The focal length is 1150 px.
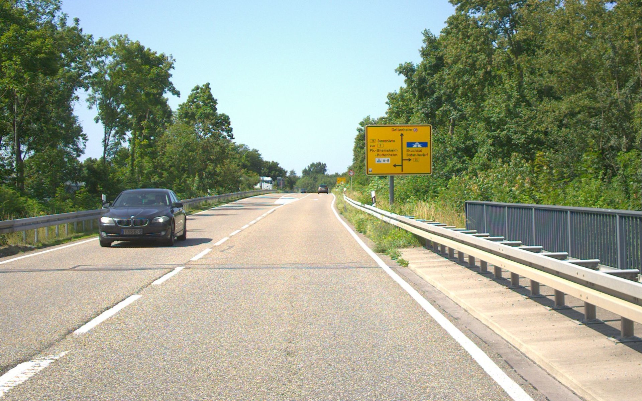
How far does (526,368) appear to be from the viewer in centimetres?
925

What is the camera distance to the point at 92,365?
9.26 metres

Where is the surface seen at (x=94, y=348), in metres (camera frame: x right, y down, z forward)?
(-1.99, 1.34, 10.19)

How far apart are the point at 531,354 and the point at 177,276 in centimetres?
916

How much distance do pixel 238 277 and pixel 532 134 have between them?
2229 cm

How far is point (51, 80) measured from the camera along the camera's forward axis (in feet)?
195

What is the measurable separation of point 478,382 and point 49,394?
3.12 metres

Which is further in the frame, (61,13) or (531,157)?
(61,13)

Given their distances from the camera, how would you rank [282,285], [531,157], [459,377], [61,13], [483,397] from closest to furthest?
[483,397] → [459,377] → [282,285] → [531,157] → [61,13]

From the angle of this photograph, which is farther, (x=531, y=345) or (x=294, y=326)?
(x=294, y=326)

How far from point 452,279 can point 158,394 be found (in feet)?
30.3

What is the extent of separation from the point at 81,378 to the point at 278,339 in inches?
99.9

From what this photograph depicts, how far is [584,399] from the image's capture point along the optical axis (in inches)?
307

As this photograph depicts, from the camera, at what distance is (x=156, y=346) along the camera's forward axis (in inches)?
411

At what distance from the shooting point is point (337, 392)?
26.6 ft

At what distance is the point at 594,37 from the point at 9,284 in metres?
24.4

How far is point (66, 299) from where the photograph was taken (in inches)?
575

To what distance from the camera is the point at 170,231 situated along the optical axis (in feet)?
97.7

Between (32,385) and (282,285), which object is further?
(282,285)

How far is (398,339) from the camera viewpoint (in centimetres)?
1086

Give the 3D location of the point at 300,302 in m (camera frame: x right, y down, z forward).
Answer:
(-0.23, 1.32, 14.31)

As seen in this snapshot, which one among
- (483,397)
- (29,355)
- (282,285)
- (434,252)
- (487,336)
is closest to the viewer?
(483,397)

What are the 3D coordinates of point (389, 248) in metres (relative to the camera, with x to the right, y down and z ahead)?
(1.61, 1.18, 26.06)
